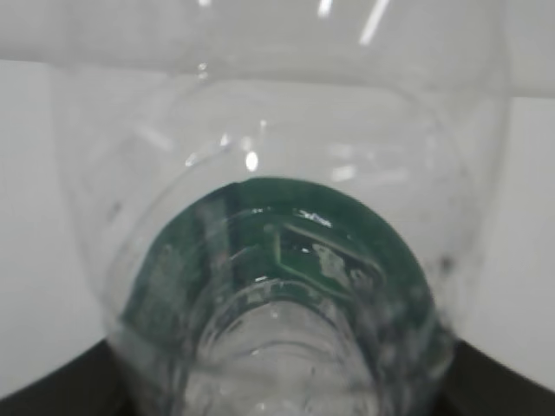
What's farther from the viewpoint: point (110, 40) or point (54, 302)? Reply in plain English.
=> Point (110, 40) is the more distant one.
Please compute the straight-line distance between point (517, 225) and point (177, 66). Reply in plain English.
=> I'd say 30.8 cm.
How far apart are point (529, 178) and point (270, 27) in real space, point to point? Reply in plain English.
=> Close to 24.3 cm.
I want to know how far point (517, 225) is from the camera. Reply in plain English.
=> Around 25.8 cm.
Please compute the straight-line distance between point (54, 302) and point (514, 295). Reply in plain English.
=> About 22.6 cm apart.
